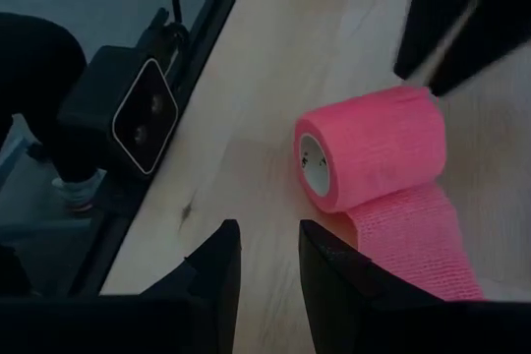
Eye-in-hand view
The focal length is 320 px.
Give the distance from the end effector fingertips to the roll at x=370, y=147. 5.4 cm.
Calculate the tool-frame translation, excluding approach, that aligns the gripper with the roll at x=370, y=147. 4.1 cm right and 2.4 cm up.
